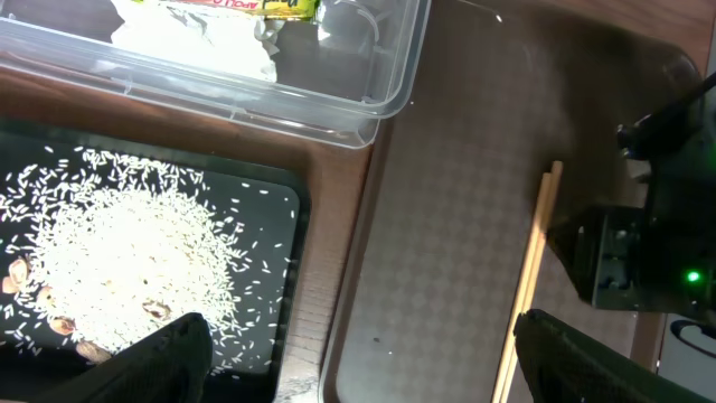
pixel x=530, y=269 distance from lens (millimetres)	332
Euclidean pixel x=442, y=140–pixel x=404, y=177 (millimetres)	49
deeper object, pixel x=668, y=279 vs pixel x=321, y=214	pixel x=321, y=214
Euclidean distance pixel x=392, y=205 to pixel x=530, y=269 (millimetres)	142
depth at pixel x=392, y=205 (millimetres)	318
distance camera to pixel x=30, y=185 (millimetres)	282
pixel x=321, y=214 ↔ pixel x=30, y=185 distance (millimetres)	229
